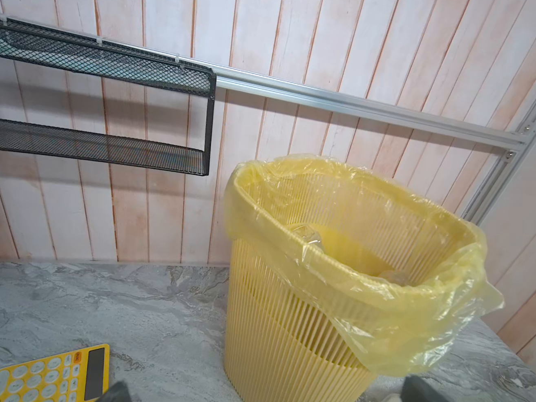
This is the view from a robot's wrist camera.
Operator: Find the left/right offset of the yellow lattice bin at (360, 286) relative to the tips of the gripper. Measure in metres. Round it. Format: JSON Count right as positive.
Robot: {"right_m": 0.07}
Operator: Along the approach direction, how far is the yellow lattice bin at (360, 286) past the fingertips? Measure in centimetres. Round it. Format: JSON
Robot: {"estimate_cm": 10}
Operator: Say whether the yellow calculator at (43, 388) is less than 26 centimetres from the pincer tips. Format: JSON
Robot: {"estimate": false}
